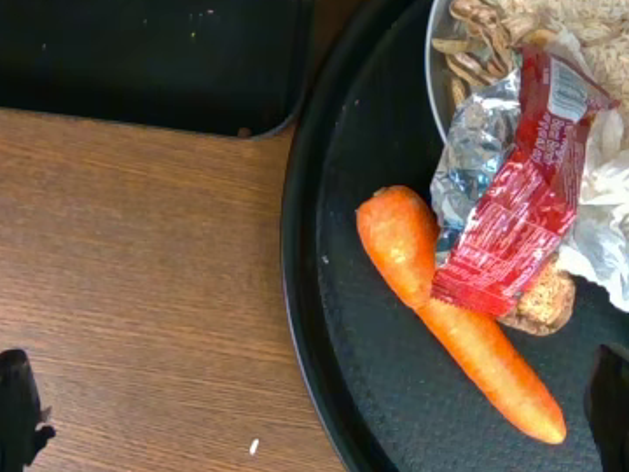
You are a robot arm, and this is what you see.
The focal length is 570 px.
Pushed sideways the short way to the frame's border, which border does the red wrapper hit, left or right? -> right
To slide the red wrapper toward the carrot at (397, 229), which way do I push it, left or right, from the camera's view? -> left
